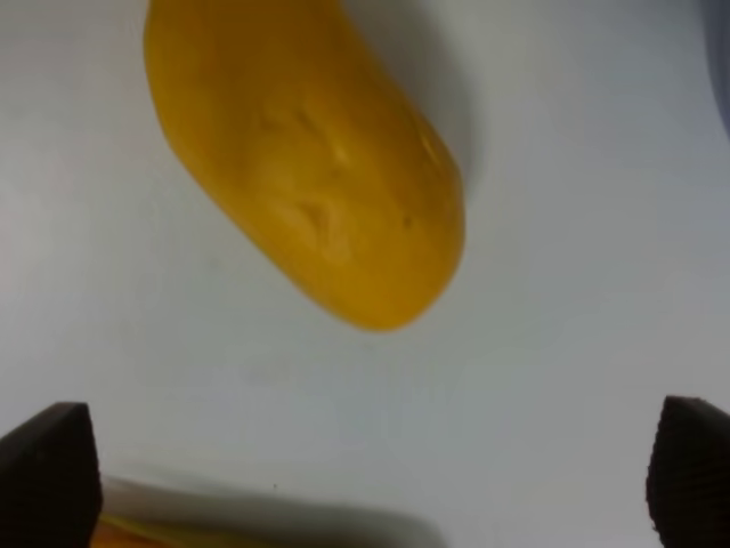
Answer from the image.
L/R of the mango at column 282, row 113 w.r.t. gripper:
left
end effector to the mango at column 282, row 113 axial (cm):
5.7
